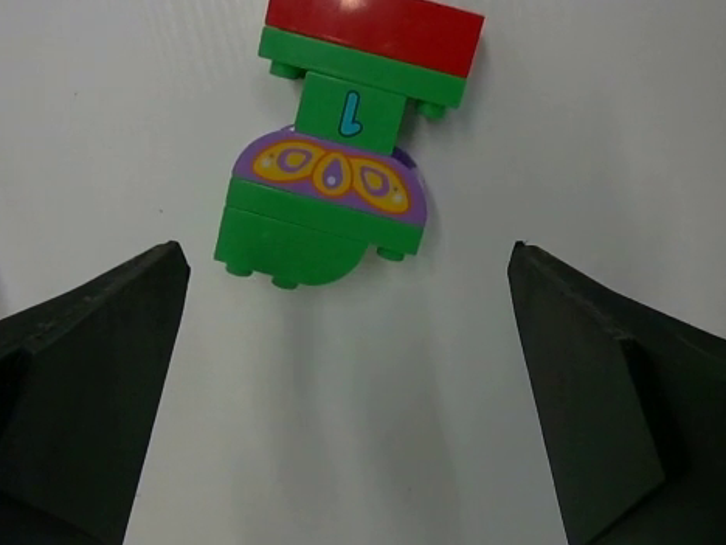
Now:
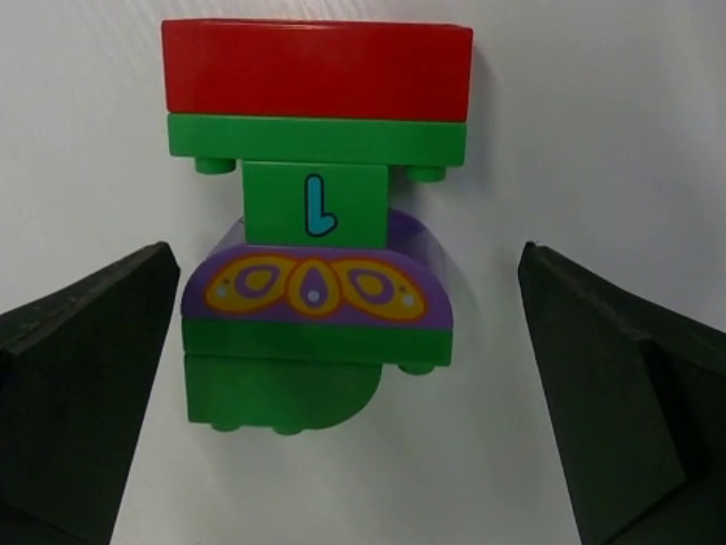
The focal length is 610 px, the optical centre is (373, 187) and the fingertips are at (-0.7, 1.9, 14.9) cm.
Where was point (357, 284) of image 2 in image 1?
[364, 178]
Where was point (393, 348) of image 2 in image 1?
[378, 232]
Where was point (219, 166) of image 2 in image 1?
[289, 72]
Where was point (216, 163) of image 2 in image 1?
[288, 69]
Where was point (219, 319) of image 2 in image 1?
[258, 182]
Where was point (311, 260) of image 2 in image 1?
[336, 152]
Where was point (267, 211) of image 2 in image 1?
[315, 111]
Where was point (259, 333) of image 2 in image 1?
[285, 199]
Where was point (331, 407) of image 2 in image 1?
[322, 268]
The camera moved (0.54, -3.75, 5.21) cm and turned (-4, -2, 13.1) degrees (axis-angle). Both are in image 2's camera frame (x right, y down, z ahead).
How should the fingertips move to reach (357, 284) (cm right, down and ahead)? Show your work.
Same point in image 1: (364, 178)
Lens distortion: small
With the camera's turn undone = (364, 178) rotated by (4, 2, -13.1) degrees = (378, 136)
Shift in y = 136 - 284 = -148 px
Pixels from centre = 136 - 187 = -51 px
Depth = (focal length · move down - pixels from centre · move ahead) / shift = (610 · (-3.75) - (-51) · 5.21) / (-148) = (-2287.5 - (-265.71)) / (-148) = -2021.79 / (-148) = 13.7 cm
Right of the camera = (x - centre x) · depth / focal length = (357 - 373) · 13.7 / 610 = -0.4 cm
Down from the camera = (y - centre y) · depth / focal length = (284 - 187) · 13.7 / 610 = 2.2 cm
Offset = (right, down, depth) - fingertips = (-0.4, 2.2, 13.7) - (-0.7, 1.9, 14.9) = (0.3, 0.3, -1.2) cm
Between the fingers? yes
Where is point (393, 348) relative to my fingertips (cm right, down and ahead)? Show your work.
Same point in image 1: (378, 232)
Lens distortion: small
With the camera's turn undone = (378, 232) rotated by (4, 2, -13.1) degrees = (404, 185)
Shift in y = 185 - 348 = -163 px
Pixels from centre = 185 - 187 = -2 px
Depth = (focal length · move down - pixels from centre · move ahead) / shift = (610 · (-3.75) - (-2) · 5.21) / (-163) = (-2287.5 - (-10.42)) / (-163) = -2277.08 / (-163) = 14.0 cm
Right of the camera = (x - centre x) · depth / focal length = (393 - 373) · 14.0 / 610 = 0.5 cm
Down from the camera = (y - centre y) · depth / focal length = (348 - 187) · 14.0 / 610 = 3.7 cm
Offset = (right, down, depth) - fingertips = (0.5, 3.7, 14.0) - (-0.7, 1.9, 14.9) = (1.2, 1.8, -0.9) cm
Between the fingers? yes
